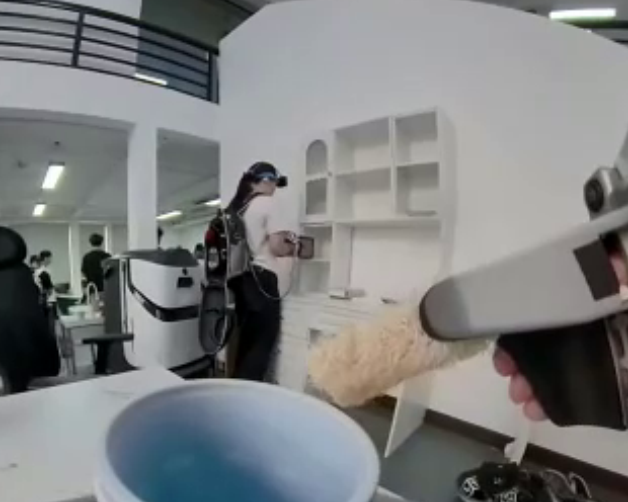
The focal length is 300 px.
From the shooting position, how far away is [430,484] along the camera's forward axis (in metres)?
1.206

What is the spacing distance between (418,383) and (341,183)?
136.5 centimetres

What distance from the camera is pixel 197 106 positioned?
3.120 metres

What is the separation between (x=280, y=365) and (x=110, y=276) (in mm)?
1378

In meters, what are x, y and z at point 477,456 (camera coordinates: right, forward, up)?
(1.008, 1.469, -1.068)

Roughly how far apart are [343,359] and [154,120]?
327.7 centimetres

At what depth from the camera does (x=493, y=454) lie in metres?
1.491

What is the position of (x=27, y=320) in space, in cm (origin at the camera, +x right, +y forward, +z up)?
(-104.8, 79.5, -19.3)

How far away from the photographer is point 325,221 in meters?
2.173

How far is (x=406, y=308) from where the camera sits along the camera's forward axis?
0.141m

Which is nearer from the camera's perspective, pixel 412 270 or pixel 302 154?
pixel 412 270

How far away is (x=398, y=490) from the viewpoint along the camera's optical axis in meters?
1.152

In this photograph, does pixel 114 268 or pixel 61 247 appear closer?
pixel 114 268

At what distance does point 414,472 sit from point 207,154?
3.737 metres

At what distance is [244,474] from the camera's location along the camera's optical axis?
0.078 meters

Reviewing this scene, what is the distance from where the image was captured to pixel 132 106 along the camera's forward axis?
2550 millimetres

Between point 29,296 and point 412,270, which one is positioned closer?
point 29,296
